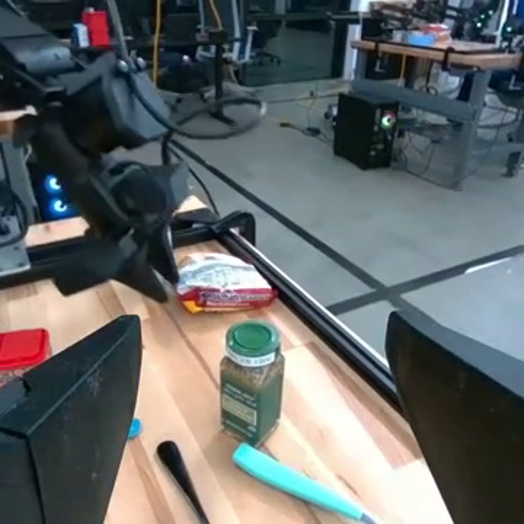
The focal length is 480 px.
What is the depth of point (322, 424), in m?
0.442
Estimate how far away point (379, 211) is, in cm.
293.8
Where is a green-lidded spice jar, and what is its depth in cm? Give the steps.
Position in the image: (253, 361)
Endpoints: (220, 380), (283, 384)
Size in the image = √((283 - 220)² + (384 - 380)²) = 63 px
Actual size ≈ 5.3 cm
Distance from the camera = focal length · actual size / size in the image = 480 · 5.3 / 63 = 40.4 cm
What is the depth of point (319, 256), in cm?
245.2
